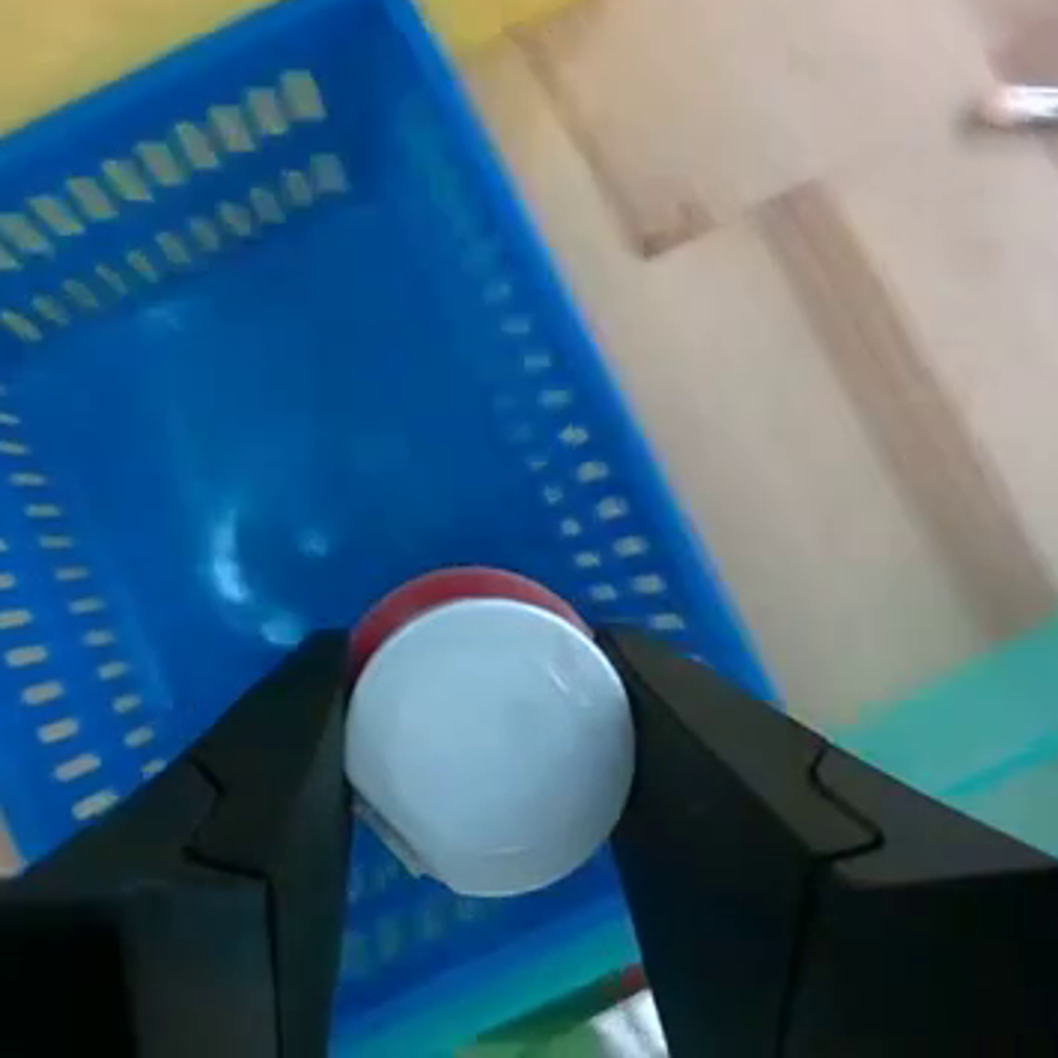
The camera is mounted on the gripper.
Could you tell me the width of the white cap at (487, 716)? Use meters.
0.027 meters wide.
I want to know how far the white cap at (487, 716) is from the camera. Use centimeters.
Looks like 9.0 centimeters.
